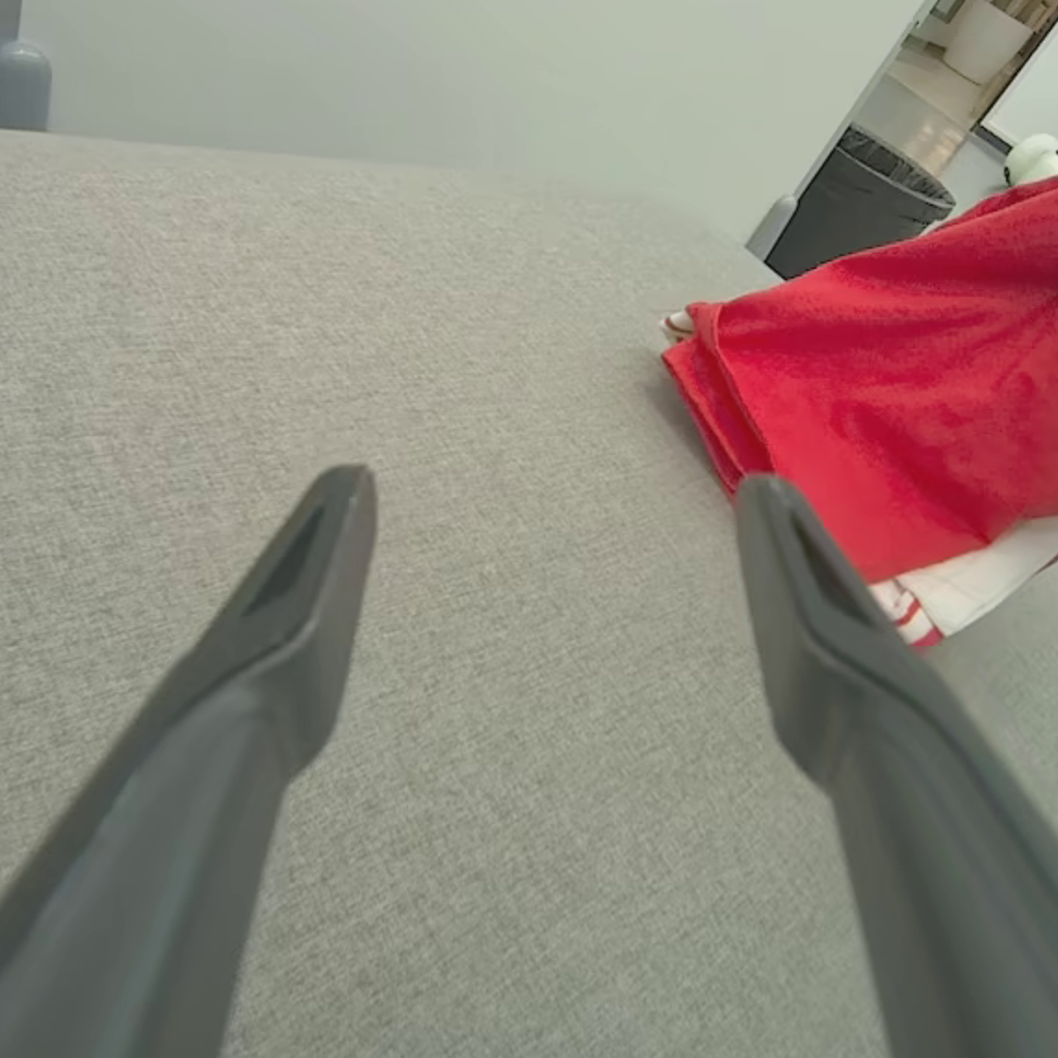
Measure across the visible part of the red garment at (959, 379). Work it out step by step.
True span ~ 12.7 cm
Opposite edges: (910, 242), (1012, 523)
Span in the image = sqrt((1012 - 910)**2 + (523 - 242)**2) = 299 px
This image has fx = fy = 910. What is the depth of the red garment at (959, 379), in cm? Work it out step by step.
Distance from the camera = focal length * true span / span in the image = 910 * 12.7 / 299 = 38.7 cm
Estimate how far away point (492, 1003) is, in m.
0.205
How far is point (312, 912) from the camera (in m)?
0.198
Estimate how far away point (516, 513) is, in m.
0.315
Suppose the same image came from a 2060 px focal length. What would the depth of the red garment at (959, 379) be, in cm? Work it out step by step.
Distance from the camera = focal length * true span / span in the image = 2060 * 12.7 / 299 = 87.5 cm
